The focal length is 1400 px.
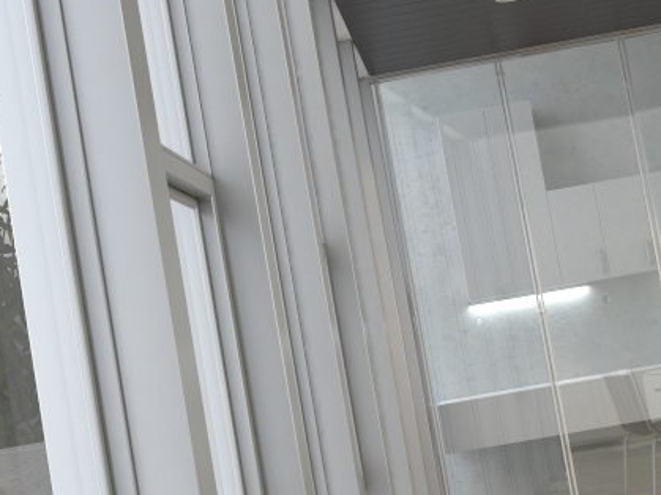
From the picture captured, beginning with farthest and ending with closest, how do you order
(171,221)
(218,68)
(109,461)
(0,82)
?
(218,68) > (171,221) > (109,461) > (0,82)

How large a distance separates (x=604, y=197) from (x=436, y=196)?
34.9 inches

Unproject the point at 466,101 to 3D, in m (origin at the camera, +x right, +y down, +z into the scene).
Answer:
(0.72, -0.77, 7.37)

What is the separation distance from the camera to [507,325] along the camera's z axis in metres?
7.25

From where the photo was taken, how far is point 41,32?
75.3 inches

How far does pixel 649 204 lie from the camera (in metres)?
7.25

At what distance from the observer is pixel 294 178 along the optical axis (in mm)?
3724

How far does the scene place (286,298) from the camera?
12.1 feet

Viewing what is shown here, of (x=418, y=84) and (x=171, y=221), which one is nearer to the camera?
(x=171, y=221)

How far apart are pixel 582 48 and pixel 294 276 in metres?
4.06

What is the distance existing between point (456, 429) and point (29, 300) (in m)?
5.76

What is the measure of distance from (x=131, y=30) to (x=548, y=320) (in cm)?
549

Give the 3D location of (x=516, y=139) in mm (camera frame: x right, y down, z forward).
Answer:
(978, -567, 7304)

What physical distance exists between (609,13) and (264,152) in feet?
11.7

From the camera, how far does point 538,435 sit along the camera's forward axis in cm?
719

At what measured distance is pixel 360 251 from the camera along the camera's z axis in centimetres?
553

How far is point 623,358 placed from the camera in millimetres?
7184

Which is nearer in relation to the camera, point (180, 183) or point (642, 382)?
point (180, 183)

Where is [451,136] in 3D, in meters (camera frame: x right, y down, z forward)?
(0.64, -0.59, 7.37)

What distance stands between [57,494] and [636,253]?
590 cm

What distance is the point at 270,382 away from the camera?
2772mm

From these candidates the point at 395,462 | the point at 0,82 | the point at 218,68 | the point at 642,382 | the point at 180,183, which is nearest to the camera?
the point at 0,82

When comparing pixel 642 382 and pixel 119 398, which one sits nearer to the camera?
pixel 119 398
